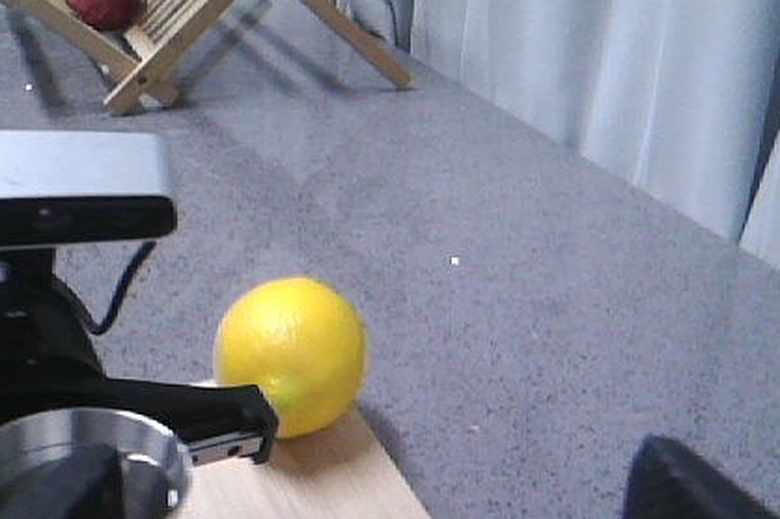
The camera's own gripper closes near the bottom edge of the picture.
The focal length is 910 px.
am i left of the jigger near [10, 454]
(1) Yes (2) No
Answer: 2
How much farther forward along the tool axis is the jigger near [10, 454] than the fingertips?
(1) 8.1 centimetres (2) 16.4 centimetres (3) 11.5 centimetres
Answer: 1
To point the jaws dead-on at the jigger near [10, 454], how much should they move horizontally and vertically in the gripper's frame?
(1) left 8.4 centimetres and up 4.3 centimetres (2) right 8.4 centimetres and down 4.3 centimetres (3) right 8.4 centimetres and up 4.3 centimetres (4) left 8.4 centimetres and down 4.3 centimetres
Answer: 4
